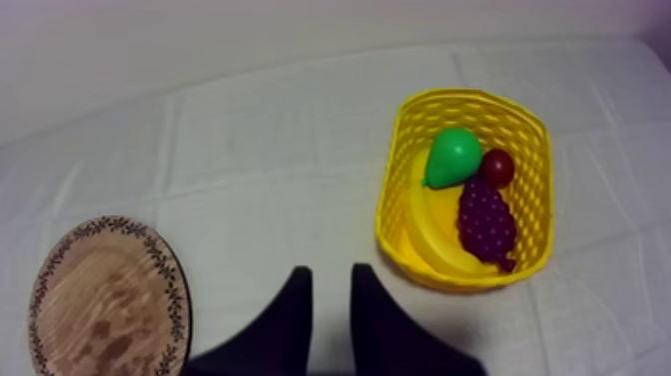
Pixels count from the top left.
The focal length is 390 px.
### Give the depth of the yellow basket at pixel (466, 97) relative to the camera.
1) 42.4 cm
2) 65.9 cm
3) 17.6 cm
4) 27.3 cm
1

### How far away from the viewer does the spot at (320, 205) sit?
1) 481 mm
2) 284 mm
1

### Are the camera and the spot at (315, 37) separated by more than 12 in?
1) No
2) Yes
2

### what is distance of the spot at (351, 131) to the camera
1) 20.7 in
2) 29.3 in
1

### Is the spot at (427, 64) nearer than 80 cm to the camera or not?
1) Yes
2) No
1

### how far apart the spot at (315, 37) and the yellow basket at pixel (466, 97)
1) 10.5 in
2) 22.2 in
1

